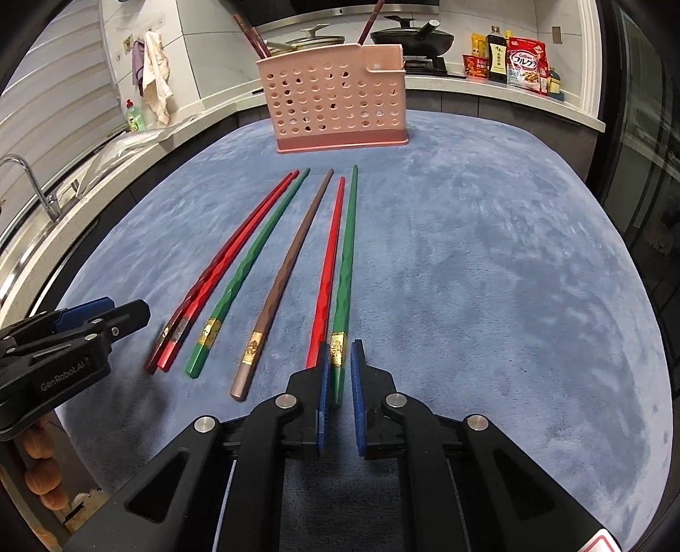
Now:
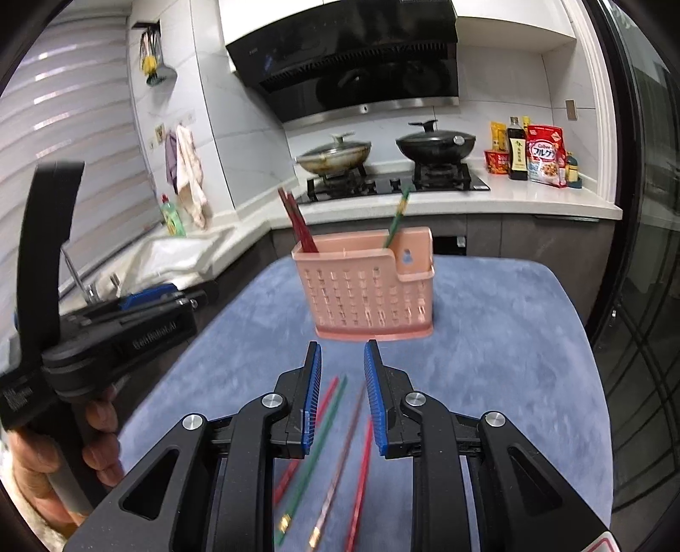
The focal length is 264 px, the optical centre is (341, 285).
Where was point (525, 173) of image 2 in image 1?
[504, 76]
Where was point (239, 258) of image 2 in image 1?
[202, 135]
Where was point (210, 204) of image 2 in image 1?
[175, 98]
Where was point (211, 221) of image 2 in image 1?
[175, 115]
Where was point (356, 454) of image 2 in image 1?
[320, 228]
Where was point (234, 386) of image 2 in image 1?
[180, 205]
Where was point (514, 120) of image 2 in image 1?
[495, 29]
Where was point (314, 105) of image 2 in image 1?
[286, 9]
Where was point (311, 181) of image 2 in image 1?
hidden
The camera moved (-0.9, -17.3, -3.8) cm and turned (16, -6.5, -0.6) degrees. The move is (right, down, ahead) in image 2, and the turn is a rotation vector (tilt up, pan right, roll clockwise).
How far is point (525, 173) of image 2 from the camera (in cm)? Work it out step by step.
Match in image 1: (504, 76)
Lens distortion: too large to triangulate
Depth by eye ≈ 81.3 cm
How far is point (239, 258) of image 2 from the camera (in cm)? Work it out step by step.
Match in image 1: (202, 135)
Lens distortion: too large to triangulate
Depth by eye ≈ 78.9 cm
